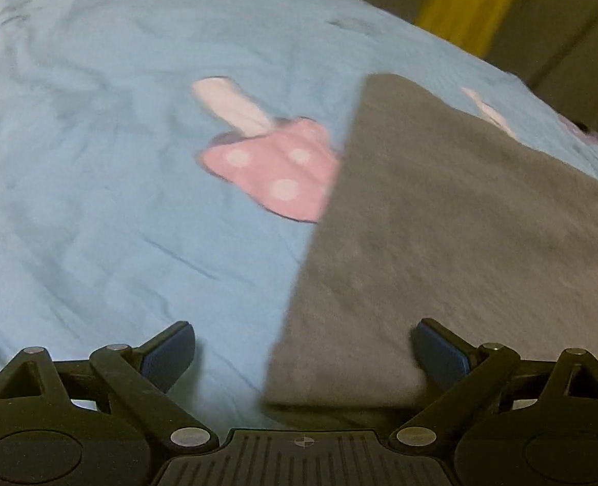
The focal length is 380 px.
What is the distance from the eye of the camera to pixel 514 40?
36.42 inches

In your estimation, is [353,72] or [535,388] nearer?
[535,388]

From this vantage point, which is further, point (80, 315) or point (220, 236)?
point (220, 236)

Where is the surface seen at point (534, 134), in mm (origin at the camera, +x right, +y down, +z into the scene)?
(287, -133, 394)

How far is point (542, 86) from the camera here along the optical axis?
0.980 meters

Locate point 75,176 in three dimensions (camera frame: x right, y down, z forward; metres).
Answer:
(-0.143, -0.042, 0.213)

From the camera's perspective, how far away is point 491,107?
38.7 centimetres

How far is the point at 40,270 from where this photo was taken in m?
0.174

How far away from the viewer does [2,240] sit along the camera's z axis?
0.174 meters

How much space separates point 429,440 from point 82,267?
0.189 m

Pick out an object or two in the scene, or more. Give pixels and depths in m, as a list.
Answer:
- light blue bedsheet (71, 182): 0.211 m

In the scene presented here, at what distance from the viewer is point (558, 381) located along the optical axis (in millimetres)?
70

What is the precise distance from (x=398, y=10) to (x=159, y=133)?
40.26 inches

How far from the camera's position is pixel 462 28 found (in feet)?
2.982

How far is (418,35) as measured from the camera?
448 millimetres

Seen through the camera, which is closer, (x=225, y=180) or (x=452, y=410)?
(x=452, y=410)

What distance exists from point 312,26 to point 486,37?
32.27 inches

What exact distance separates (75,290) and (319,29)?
0.355 m
